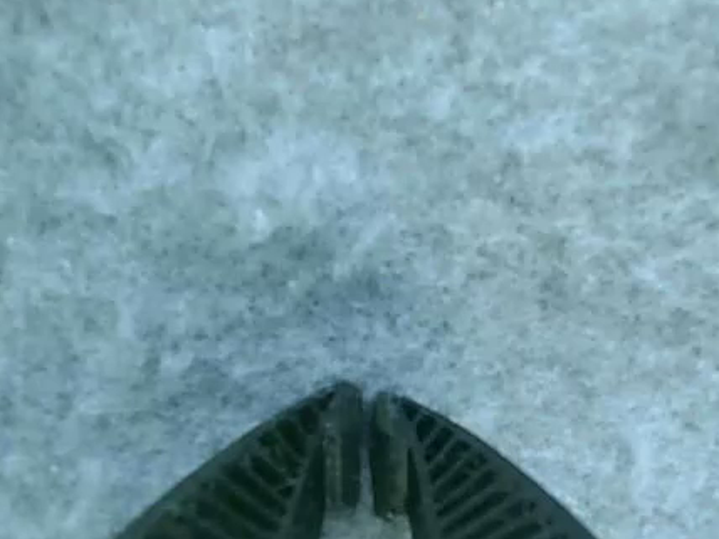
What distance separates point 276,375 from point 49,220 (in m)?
0.041

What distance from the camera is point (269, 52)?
111 mm

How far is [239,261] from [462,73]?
4.3 centimetres

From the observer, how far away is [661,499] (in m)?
0.117

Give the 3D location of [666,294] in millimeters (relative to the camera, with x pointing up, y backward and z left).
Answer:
(-4, -113, -47)

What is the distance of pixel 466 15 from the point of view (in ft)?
0.356

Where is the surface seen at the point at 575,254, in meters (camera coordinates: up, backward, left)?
(0.002, -0.113, -0.033)

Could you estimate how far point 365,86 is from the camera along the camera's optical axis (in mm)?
111

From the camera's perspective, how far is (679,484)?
0.117 m

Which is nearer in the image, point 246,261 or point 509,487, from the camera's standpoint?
point 509,487

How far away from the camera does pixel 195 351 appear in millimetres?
117

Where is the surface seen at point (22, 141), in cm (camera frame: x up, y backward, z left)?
(1.9, -11.5, 4.9)

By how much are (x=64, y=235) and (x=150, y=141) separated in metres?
0.019

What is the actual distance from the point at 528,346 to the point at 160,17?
73mm

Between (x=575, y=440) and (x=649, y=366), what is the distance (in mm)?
16

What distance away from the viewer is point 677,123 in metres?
0.109

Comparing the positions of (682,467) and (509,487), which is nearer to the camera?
(509,487)

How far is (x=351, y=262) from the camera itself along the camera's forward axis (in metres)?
0.114

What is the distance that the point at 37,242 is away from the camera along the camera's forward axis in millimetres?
117

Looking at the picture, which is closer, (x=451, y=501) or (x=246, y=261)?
(x=451, y=501)
